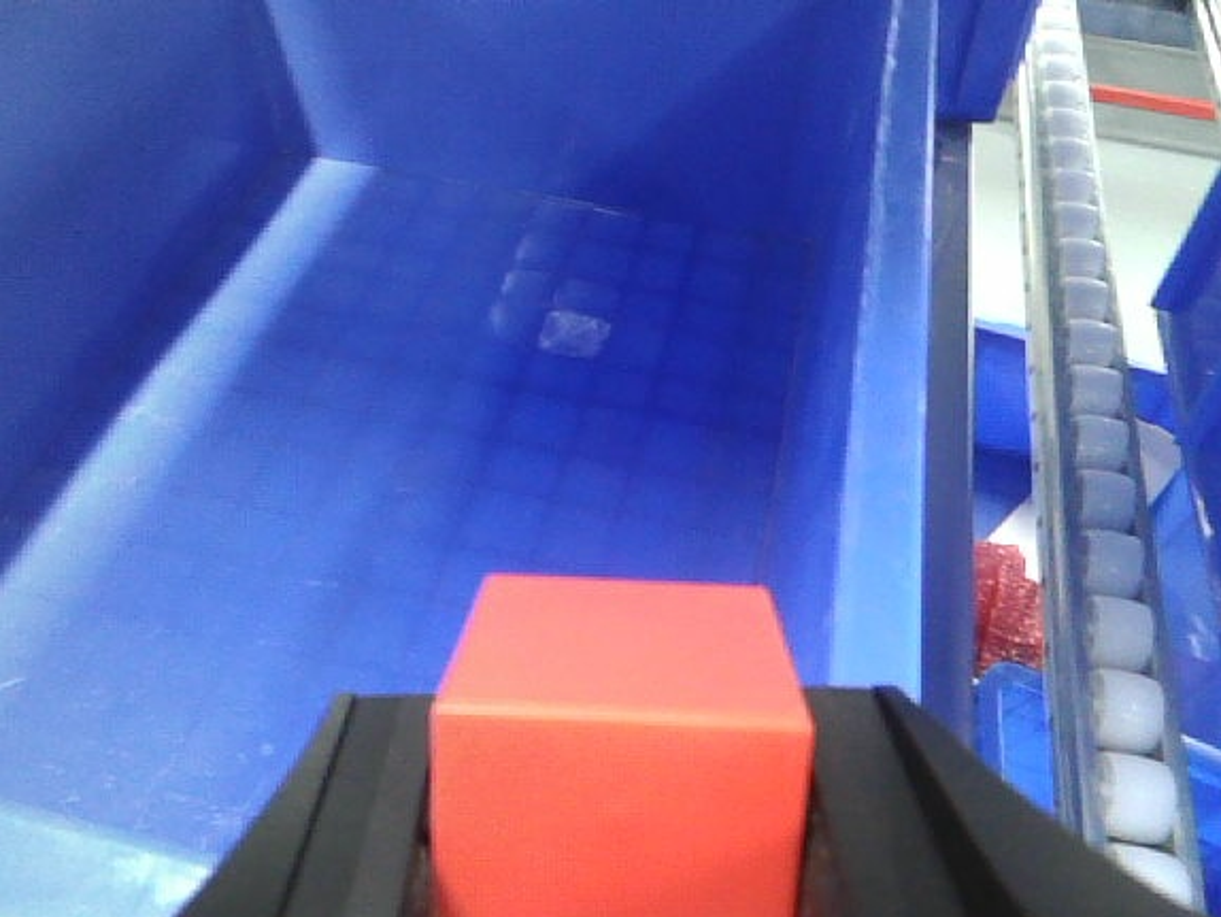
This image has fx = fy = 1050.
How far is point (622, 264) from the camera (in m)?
0.549
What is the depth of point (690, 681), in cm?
9.5
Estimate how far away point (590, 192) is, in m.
0.574
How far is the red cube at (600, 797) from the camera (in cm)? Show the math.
Real size ≈ 3.3 cm
Endpoints: (430, 797), (809, 797)
Size in pixels = 809 - 430 = 379 px
Depth = focal length × real size / size in pixels = 1050 × 3.3 / 379 = 9.1 cm
